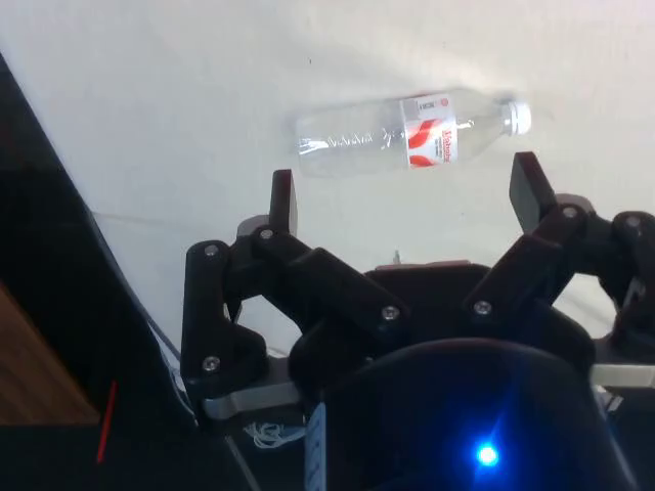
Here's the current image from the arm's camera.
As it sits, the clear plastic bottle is 6.4 centimetres tall.
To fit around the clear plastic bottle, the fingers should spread 6.8 centimetres.
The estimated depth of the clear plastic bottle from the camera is 58.6 centimetres.
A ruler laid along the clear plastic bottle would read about 23.1 centimetres.
